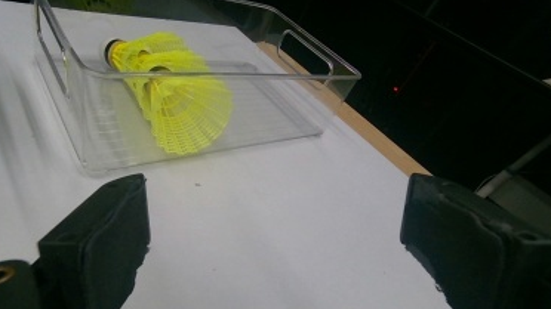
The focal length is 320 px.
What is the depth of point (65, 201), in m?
0.193
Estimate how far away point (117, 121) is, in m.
0.194
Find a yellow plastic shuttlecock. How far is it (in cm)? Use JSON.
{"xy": [185, 102], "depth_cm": 21.3}
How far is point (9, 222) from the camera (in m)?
0.172
